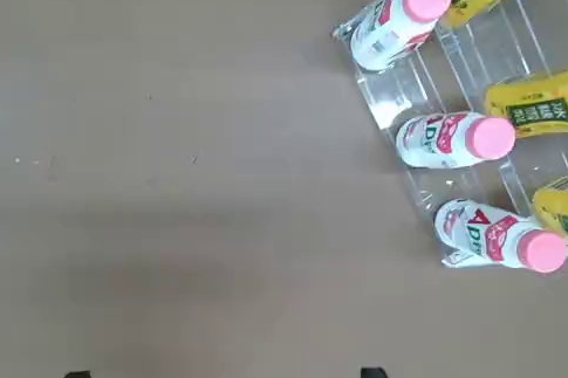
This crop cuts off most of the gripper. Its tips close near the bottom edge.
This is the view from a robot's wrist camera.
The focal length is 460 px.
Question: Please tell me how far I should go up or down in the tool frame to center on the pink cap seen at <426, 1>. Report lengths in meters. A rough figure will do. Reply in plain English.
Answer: Move 0.21 m up.

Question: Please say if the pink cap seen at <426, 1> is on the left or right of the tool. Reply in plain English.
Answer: Right.

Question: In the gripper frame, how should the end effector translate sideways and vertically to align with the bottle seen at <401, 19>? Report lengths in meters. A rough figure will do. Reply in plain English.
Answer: Shift 0.14 m to the right and 0.21 m up.

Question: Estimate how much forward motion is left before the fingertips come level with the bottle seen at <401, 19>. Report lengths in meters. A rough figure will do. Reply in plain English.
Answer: 0.30 m from the fingertips.

